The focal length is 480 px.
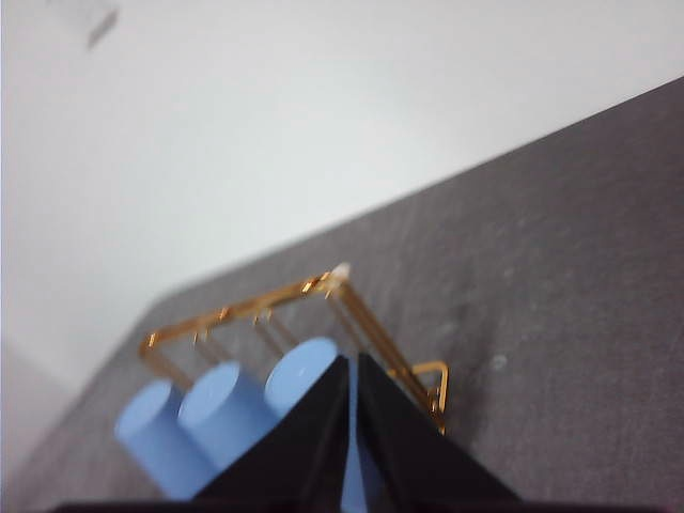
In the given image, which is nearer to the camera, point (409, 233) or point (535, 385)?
point (535, 385)

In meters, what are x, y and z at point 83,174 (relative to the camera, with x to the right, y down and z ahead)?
(-0.475, -0.143, 0.863)

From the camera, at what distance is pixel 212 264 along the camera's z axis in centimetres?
88.8

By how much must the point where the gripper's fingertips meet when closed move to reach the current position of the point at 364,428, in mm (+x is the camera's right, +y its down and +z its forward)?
(2, 6, -23)

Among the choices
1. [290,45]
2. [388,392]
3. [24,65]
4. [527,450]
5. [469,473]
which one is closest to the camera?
[469,473]

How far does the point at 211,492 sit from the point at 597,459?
271mm

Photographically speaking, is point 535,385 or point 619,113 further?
point 619,113

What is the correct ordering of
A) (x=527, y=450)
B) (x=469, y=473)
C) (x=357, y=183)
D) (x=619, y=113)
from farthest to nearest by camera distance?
1. (x=357, y=183)
2. (x=619, y=113)
3. (x=527, y=450)
4. (x=469, y=473)

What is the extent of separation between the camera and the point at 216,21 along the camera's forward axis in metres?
0.663

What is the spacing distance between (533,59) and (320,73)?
0.910 ft

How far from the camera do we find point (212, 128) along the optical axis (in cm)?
75.3

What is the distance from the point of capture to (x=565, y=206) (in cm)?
48.1

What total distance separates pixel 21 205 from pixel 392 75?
0.756 metres

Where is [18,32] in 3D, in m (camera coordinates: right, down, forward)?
(-0.527, -0.354, 0.761)

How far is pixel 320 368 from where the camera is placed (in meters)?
0.262

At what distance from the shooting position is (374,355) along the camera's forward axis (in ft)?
1.615

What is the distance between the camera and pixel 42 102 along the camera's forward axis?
81.3 cm

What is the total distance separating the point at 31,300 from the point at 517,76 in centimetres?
104.2

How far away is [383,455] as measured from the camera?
0.080m

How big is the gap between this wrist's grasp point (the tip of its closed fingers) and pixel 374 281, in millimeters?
498

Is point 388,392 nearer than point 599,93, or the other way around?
point 388,392

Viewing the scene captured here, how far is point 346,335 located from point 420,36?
0.389m

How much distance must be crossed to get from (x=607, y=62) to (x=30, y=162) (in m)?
0.943

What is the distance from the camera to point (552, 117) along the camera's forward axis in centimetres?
63.5

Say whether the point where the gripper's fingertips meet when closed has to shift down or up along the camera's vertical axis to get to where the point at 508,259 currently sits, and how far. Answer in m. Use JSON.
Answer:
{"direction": "up", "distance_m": 0.026}

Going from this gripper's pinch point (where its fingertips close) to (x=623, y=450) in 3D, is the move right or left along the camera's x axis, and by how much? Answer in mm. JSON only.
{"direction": "right", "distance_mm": 150}

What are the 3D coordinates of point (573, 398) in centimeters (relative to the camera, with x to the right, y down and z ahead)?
(14.3, 9.2, 31.1)
